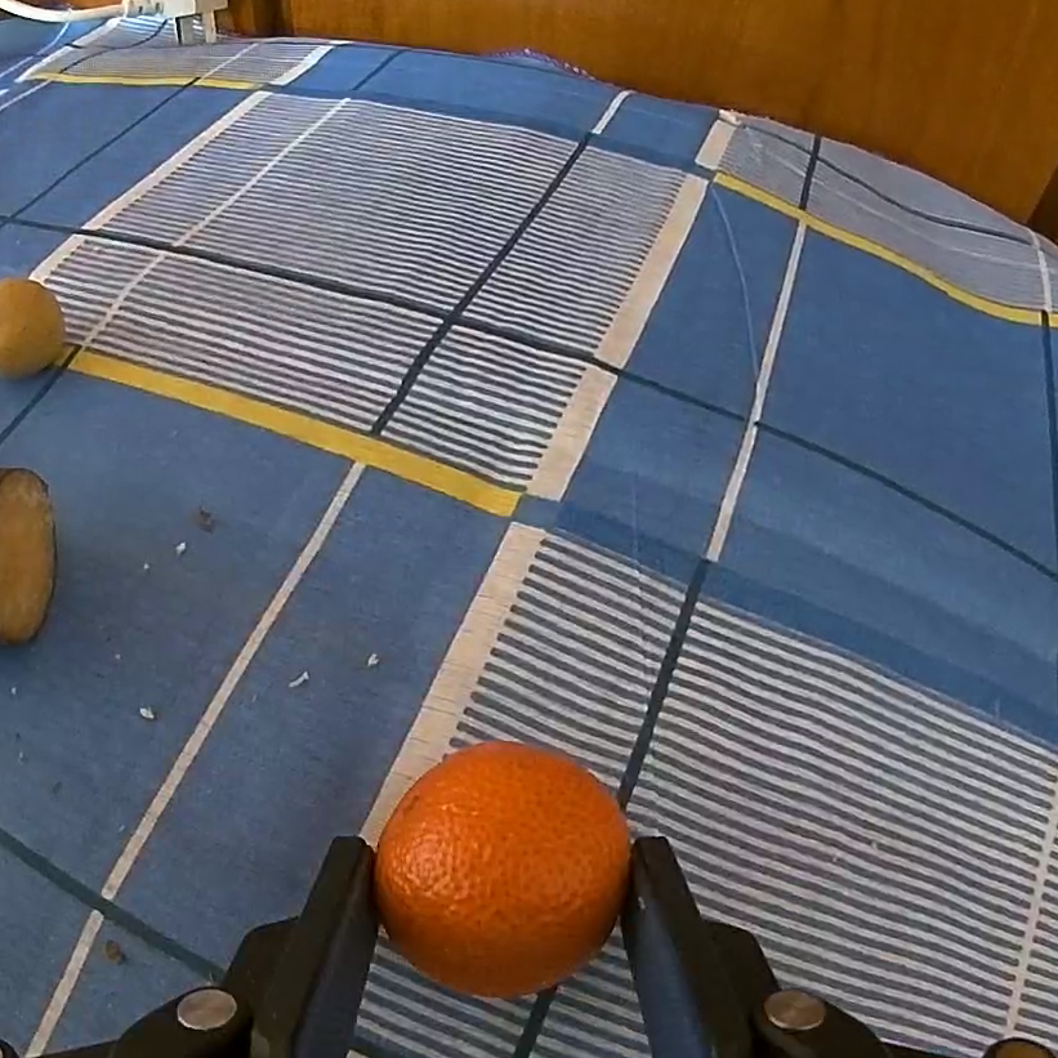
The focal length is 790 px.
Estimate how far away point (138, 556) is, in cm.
15.6
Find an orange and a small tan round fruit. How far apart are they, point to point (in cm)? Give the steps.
Orange: at (503, 855), depth ≈ 10.3 cm
Small tan round fruit: at (16, 315), depth ≈ 16.2 cm
Offset across the image ≈ 16.7 cm
Depth offset = 16.2 - 10.3 = 5.9 cm
Total distance = sqrt(offset across the image^2 + depth offset^2) = sqrt(16.7^2 + 5.9^2) = 17.7 cm
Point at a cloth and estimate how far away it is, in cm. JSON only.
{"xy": [704, 454], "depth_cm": 17.4}
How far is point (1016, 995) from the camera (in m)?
0.124
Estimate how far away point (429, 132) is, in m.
0.231
